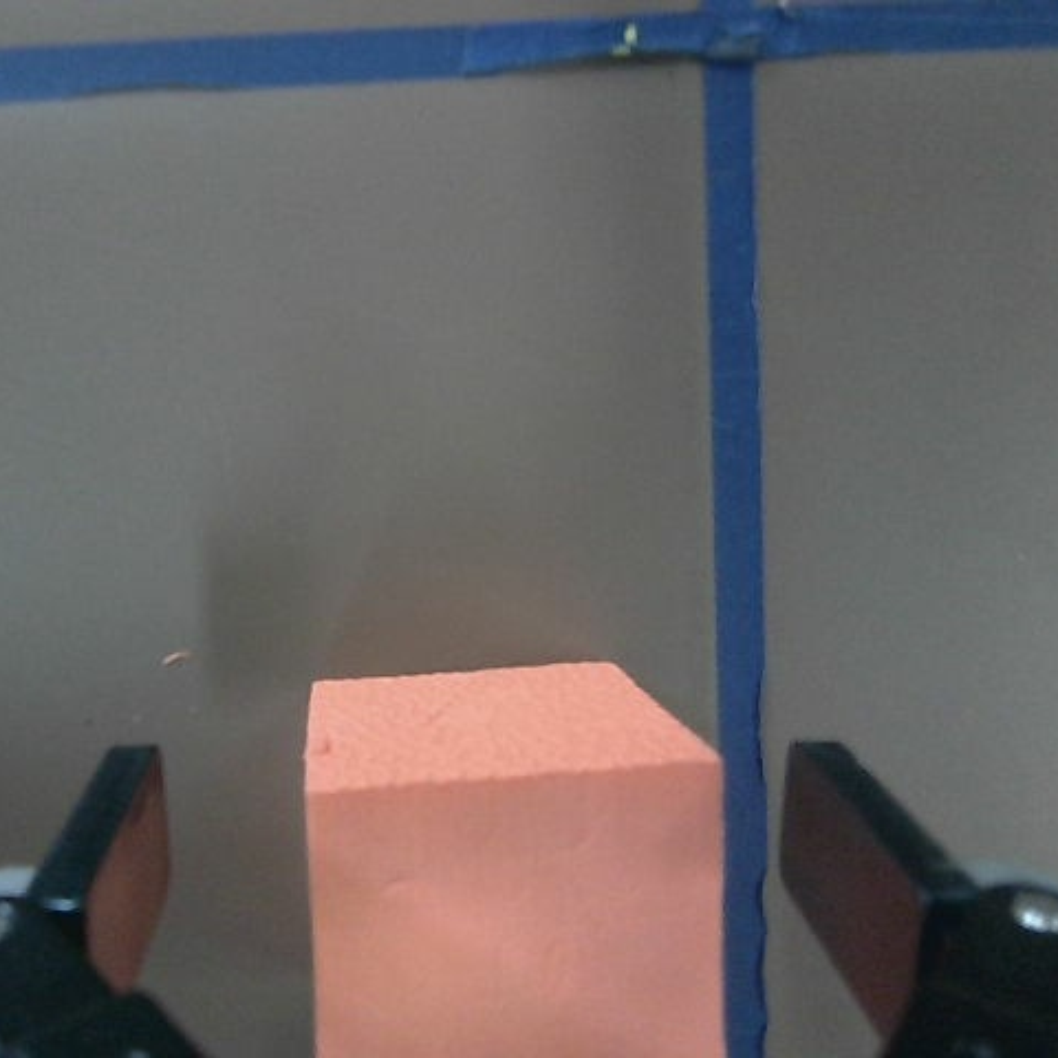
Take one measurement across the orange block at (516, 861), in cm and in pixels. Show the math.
True size ≈ 5.5 cm
Opposite edges: (312, 863), (722, 859)
Size in pixels = √((722 − 312)² + (863 − 859)²) = 410 px
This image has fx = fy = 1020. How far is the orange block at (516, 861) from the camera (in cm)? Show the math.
Depth = focal length × true size ÷ size in pixels = 1020 × 5.5 ÷ 410 = 13.7 cm
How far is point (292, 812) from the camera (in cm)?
19.5
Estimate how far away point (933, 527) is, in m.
0.202
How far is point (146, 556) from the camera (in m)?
0.191
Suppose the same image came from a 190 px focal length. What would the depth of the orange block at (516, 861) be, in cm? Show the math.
Depth = focal length × true size ÷ size in pixels = 190 × 5.5 ÷ 410 = 2.5 cm
